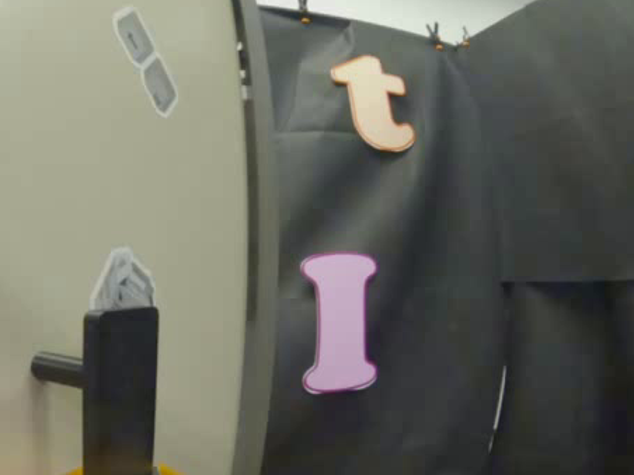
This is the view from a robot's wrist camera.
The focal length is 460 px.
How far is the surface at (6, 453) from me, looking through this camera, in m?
0.108 m.
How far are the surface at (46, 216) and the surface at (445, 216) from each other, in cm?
99.8 cm.
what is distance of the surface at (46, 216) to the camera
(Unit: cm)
13.8 cm.
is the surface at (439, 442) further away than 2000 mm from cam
No.
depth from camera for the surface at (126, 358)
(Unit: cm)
11.3 cm.
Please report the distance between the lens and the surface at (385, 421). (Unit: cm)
95.0 cm.
